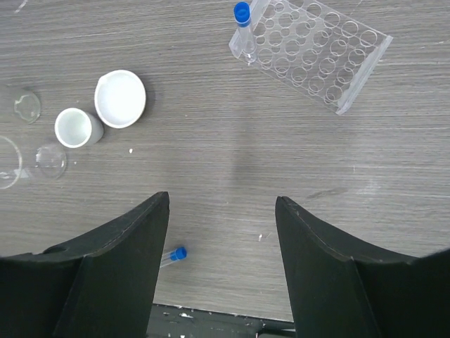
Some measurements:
Right now, the blue cap at column 242, row 13 is 16 cm from the gripper tips.
